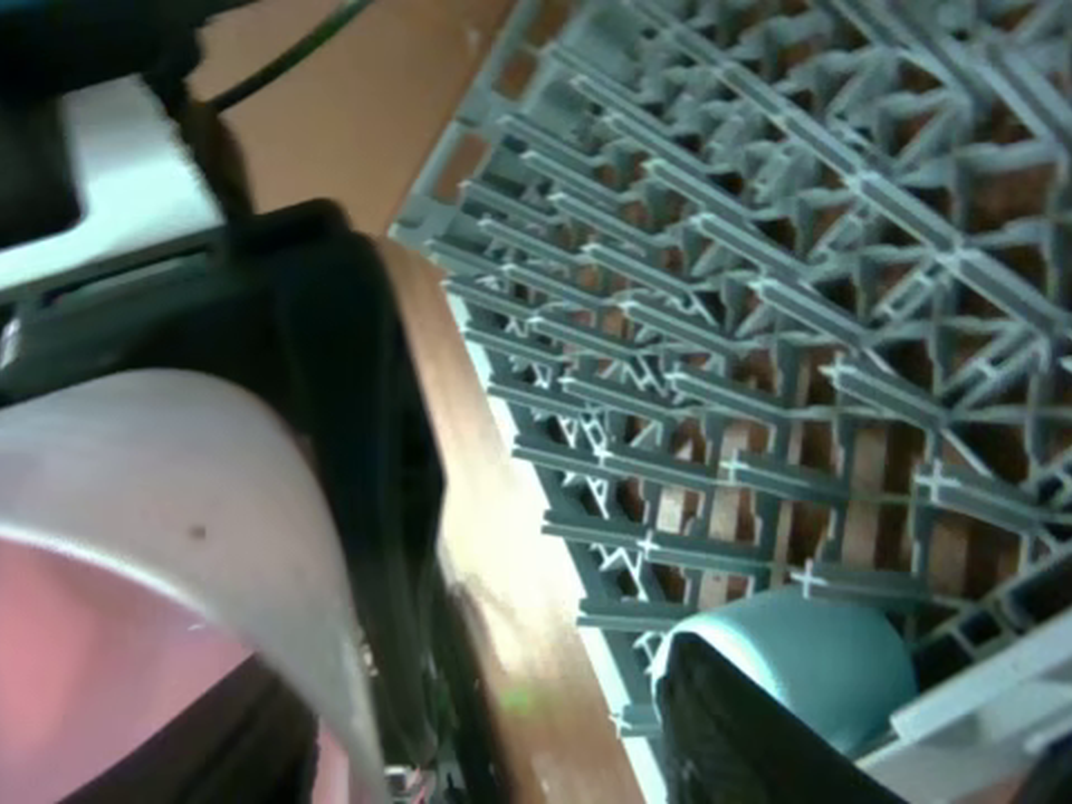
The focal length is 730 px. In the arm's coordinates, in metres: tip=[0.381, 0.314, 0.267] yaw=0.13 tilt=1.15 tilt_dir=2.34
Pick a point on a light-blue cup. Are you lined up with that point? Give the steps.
Light-blue cup: pixel (816, 648)
Where the gripper would land if it went straight down: (1007, 687)
Gap right in the picture ≈ -0.066 m
Gap up in the picture ≈ 0.015 m
Picture right, in the arm's axes = (cos(yaw), sin(yaw)) = (cos(0.13), sin(0.13)) = (0.992, 0.130)
Picture up, in the arm's axes = (-sin(yaw), cos(yaw)) = (-0.130, 0.992)
Move = gap right × picture right + gap up × picture up = -0.066 × (0.992, 0.130) + 0.015 × (-0.130, 0.992) = (-0.067, 0.006) m
Target = tip + move = (0.381, 0.314) + (-0.067, 0.006) = (0.314, 0.320) m
Length of the move = √((-0.067)² + 0.006²) = 0.067 m
Lined up (within 0.02 m)? 0.067 ≥ 0.02, so no
